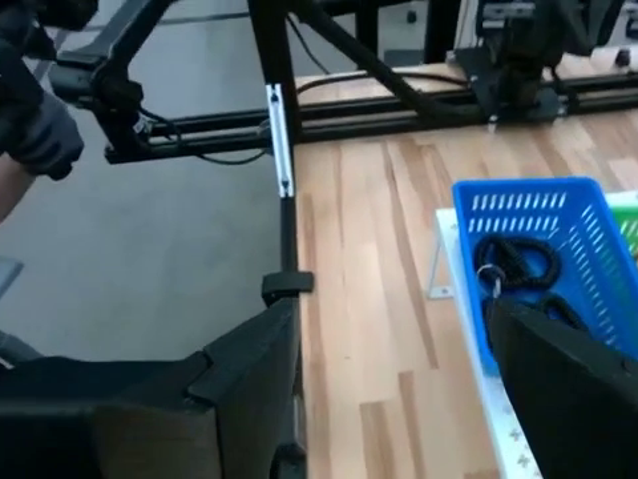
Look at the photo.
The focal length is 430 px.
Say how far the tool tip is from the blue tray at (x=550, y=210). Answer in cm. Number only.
29.0
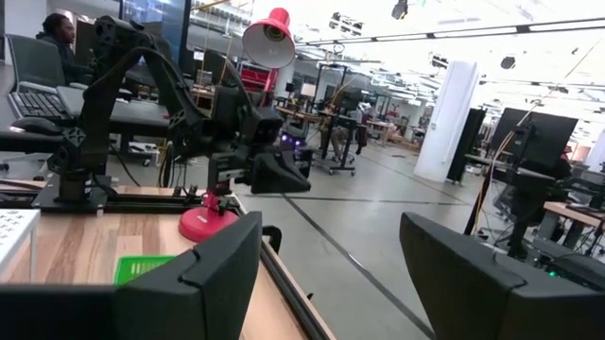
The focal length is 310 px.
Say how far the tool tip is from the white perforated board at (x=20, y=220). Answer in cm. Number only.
43.6
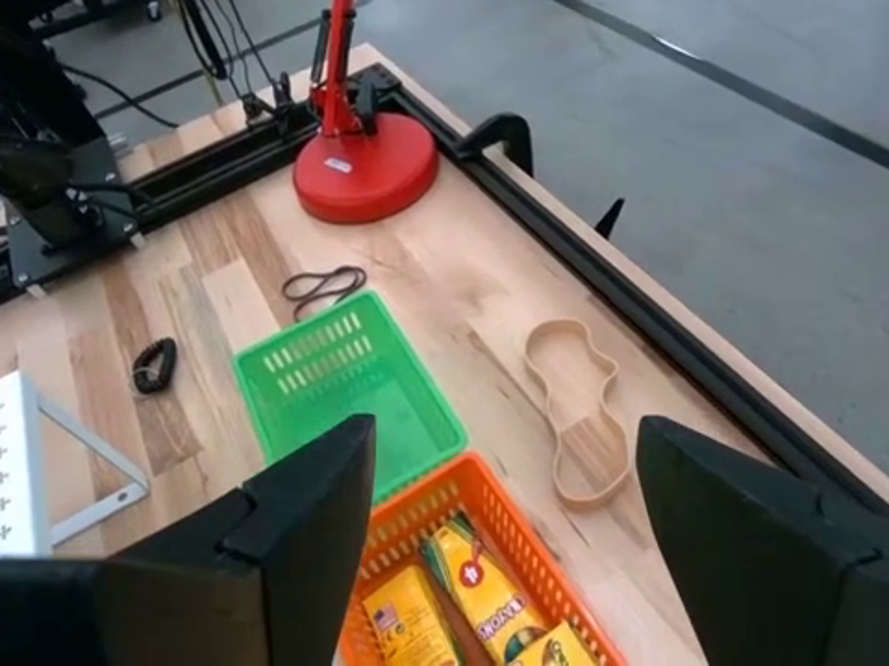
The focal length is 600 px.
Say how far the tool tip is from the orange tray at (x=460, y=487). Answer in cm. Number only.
26.0
